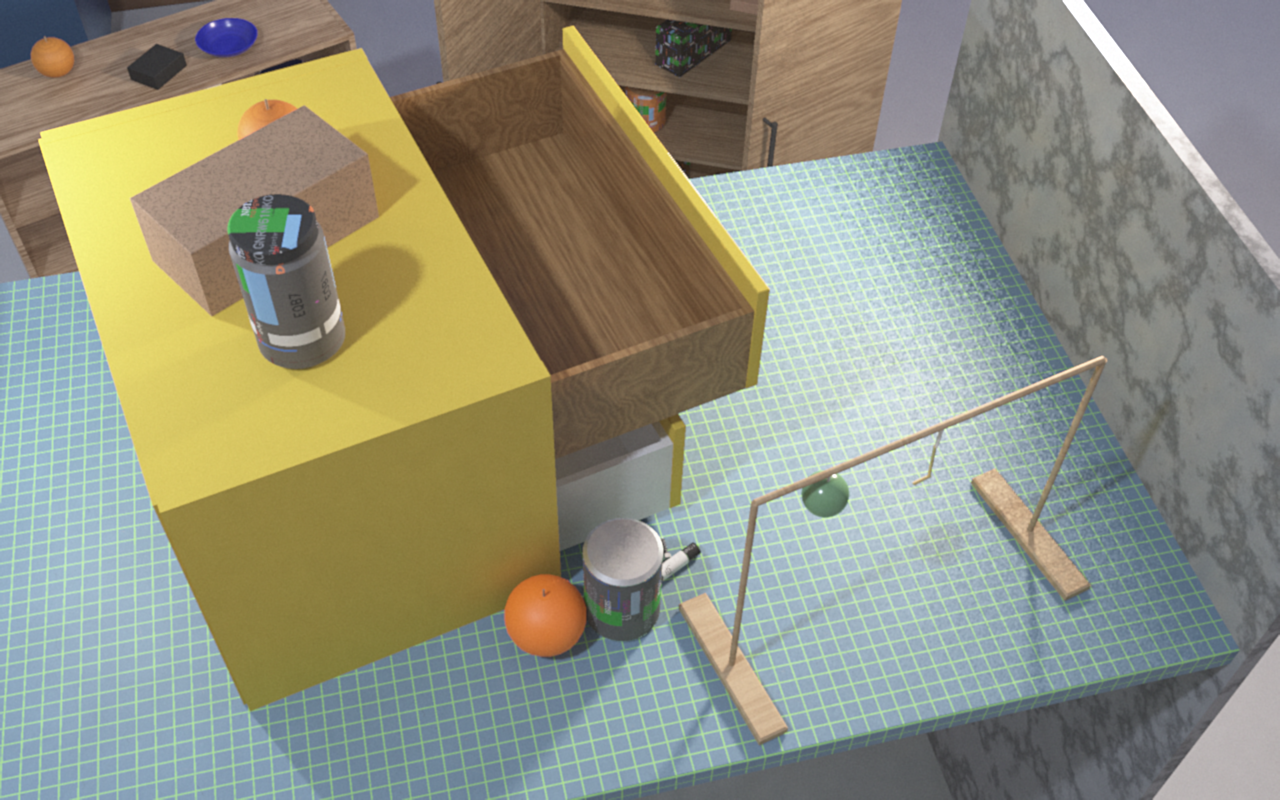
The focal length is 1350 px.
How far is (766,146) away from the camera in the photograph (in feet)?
8.285

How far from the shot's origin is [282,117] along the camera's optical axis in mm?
1176

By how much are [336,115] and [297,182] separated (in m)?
0.194

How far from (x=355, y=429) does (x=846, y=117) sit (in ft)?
5.843

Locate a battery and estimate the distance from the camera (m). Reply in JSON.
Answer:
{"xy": [680, 560], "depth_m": 1.349}

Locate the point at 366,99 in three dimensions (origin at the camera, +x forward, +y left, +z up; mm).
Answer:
(1310, 265, 291)

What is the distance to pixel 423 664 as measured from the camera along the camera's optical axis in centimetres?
128.6

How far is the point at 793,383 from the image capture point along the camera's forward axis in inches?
59.64

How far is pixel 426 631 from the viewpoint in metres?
1.289

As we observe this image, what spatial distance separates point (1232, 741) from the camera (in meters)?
2.262

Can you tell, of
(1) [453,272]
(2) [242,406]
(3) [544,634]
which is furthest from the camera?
(3) [544,634]

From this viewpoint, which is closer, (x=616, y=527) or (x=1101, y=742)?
(x=616, y=527)

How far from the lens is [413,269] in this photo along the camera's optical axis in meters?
1.165

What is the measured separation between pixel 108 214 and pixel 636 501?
0.558 metres

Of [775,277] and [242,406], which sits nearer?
[242,406]

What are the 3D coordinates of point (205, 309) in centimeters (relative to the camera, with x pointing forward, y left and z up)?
(112.7, 36.3, 7.6)

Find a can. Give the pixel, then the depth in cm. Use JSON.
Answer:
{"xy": [622, 579], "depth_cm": 122.1}

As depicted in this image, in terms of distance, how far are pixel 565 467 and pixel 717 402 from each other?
7.74 inches

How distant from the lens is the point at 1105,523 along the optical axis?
1.402m
